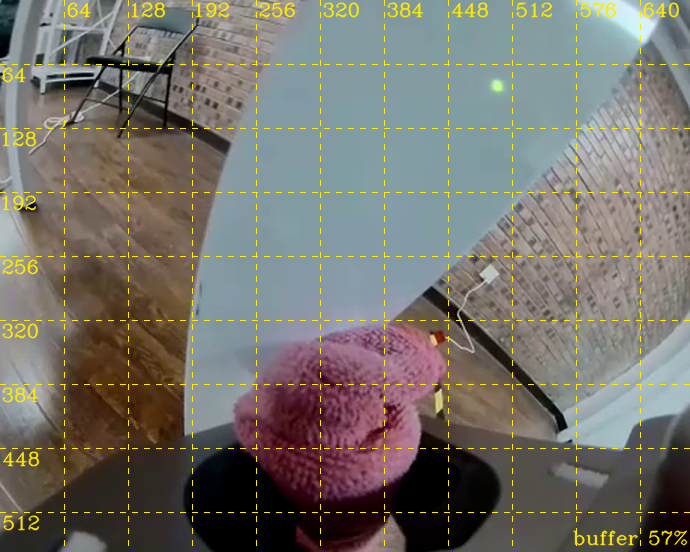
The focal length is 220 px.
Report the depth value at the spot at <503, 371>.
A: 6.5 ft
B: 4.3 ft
B

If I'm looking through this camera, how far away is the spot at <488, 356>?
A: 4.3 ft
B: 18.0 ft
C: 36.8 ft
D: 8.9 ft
A

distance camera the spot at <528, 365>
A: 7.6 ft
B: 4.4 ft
B

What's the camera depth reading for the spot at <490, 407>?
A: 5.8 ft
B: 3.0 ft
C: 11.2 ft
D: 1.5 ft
B

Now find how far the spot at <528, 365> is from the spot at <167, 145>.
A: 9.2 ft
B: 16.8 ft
A

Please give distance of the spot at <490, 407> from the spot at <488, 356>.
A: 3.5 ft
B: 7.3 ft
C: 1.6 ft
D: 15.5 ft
C

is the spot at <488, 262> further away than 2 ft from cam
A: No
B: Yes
B

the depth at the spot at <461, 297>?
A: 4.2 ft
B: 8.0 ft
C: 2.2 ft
A

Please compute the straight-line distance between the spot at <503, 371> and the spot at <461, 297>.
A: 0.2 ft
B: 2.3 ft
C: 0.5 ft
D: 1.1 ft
B

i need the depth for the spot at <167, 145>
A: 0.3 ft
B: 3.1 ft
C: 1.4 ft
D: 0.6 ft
B

